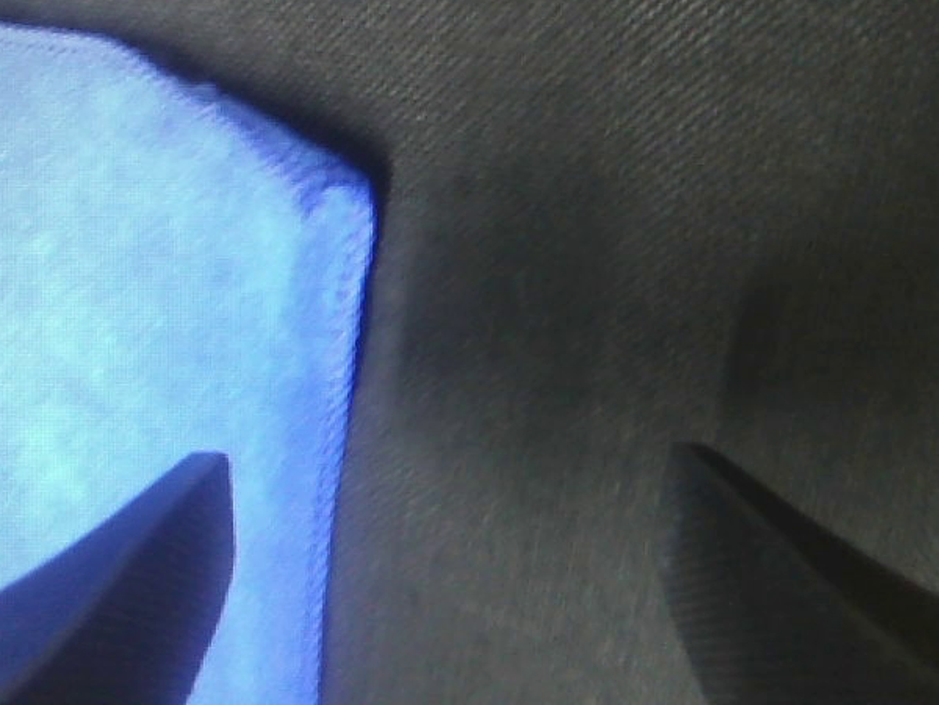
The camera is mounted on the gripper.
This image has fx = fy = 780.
Query: By how much, and which way, is the towel near x=154, y=254 off to the side of the gripper in centimeters? Number only. Use signs: + is left.
Result: 5.8
Query: Along the approach direction, how far must the gripper still advance to reach the towel near x=154, y=254 in centimeters? Number only.
Result: 5.5
